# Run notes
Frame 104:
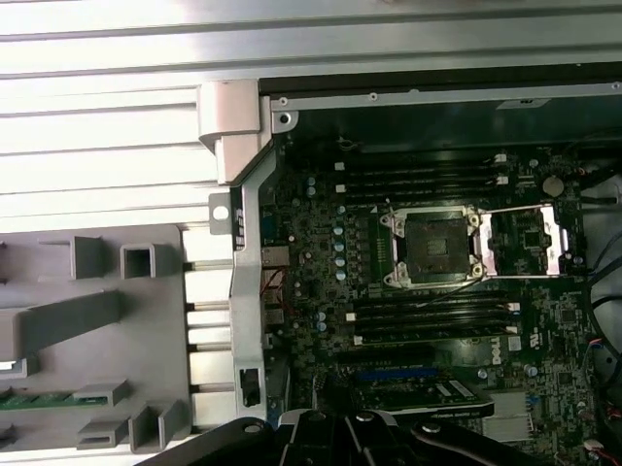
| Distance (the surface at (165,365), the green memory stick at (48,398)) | 0.106 meters |
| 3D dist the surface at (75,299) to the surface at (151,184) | 0.129 meters |
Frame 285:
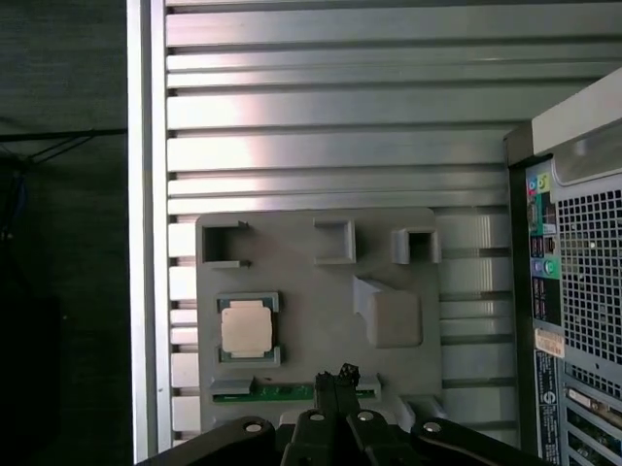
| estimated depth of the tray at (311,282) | 0.347 meters |
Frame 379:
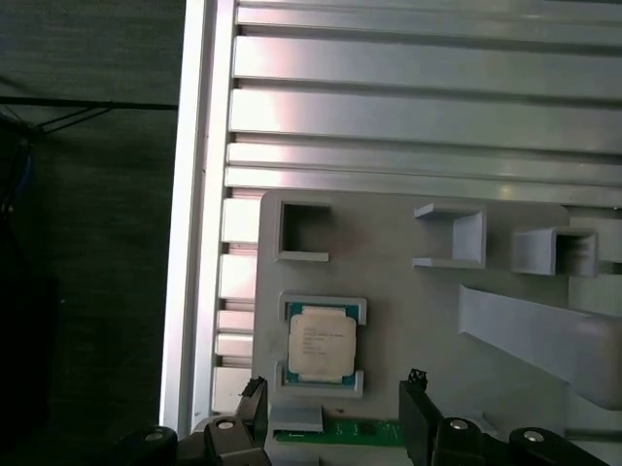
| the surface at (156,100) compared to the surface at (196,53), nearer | The surface at (196,53) |
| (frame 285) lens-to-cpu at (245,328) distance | 0.331 meters |
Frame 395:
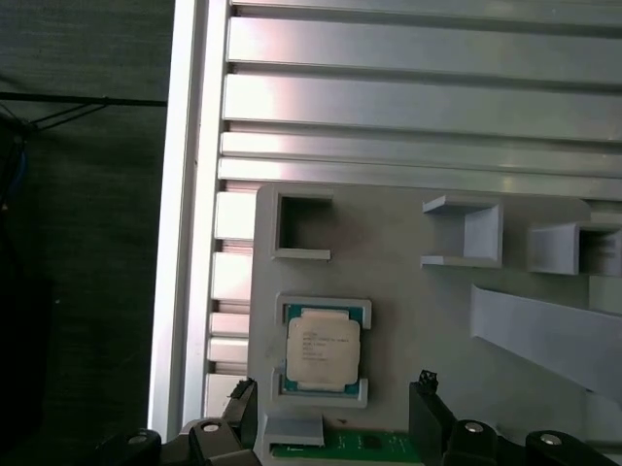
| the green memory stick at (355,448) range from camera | 0.224 meters |
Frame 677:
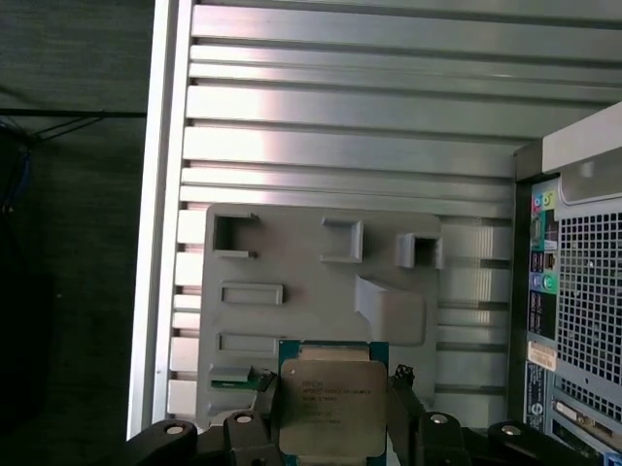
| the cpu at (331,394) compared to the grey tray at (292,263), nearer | The cpu |
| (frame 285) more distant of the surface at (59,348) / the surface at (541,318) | The surface at (59,348) |
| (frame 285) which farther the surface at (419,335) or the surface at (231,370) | The surface at (231,370) |
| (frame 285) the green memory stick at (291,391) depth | 0.330 meters |
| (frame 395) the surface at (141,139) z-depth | 1.100 meters |
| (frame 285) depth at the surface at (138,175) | 0.356 meters |
